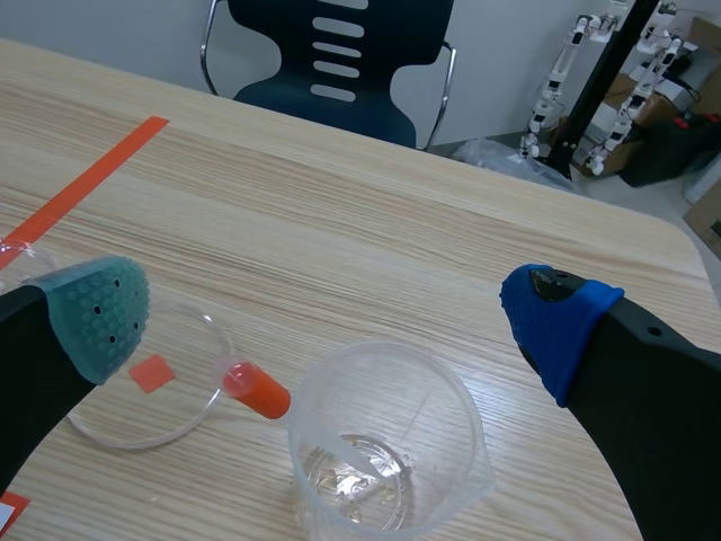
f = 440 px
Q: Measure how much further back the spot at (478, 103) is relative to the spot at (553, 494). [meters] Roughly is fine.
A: roughly 1.3 meters
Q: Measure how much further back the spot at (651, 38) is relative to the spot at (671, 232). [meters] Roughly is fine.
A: roughly 0.9 meters
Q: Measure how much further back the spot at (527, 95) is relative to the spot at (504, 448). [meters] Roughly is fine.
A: roughly 1.3 meters
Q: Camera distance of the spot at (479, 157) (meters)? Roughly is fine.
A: roughly 1.6 meters
